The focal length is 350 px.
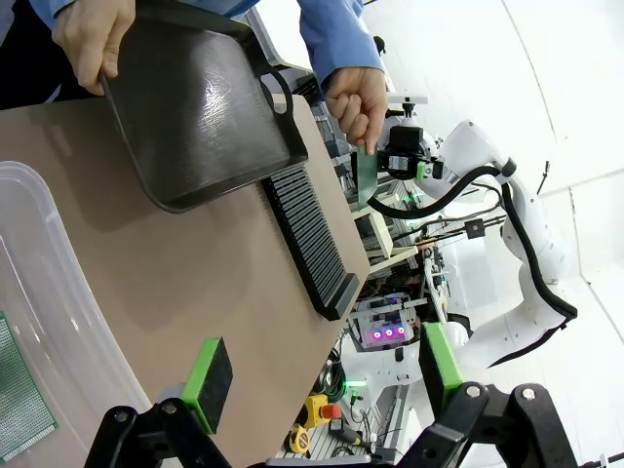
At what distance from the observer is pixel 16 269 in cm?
25.1

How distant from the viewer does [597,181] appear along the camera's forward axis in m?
3.316

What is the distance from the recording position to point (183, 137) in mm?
401

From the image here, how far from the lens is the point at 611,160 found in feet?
10.288

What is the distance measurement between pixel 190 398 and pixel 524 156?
446.1 cm

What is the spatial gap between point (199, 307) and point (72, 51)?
14.07 inches

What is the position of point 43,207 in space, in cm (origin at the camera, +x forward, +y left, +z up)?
(21.3, 20.3, 2.4)

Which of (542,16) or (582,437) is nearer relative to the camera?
(582,437)

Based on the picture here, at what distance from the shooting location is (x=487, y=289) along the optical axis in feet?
8.382

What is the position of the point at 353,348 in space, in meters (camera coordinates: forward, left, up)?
(1.092, -0.134, -0.350)

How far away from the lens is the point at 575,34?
107.60 inches

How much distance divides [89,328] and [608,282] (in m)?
5.002

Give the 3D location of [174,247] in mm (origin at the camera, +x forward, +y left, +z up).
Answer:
(454, 186, -11)

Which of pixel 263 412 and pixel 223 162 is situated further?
pixel 263 412

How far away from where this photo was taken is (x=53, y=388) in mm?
252

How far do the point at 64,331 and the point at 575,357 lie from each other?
3962mm

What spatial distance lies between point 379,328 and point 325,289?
7.940ft

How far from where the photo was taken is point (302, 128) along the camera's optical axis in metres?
0.939

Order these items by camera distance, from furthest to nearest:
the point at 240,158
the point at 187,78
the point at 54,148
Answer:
1. the point at 240,158
2. the point at 187,78
3. the point at 54,148

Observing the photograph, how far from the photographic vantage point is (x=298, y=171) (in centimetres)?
81.1

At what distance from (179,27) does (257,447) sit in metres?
0.645

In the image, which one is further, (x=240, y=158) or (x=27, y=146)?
(x=240, y=158)

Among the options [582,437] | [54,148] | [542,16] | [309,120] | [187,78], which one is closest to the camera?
[54,148]
